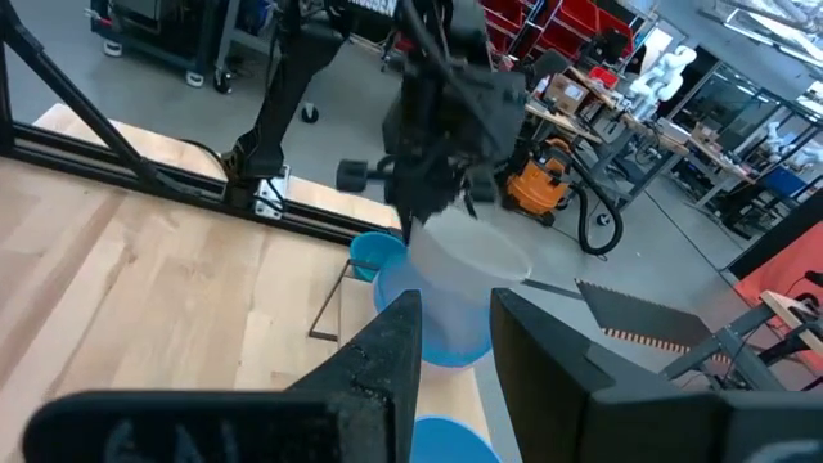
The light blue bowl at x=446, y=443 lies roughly 14 inches from the fingertips.
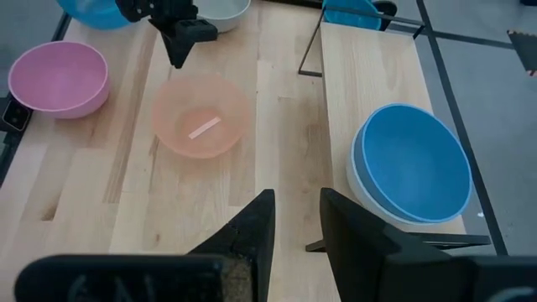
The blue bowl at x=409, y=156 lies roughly 13 inches from the fingertips.
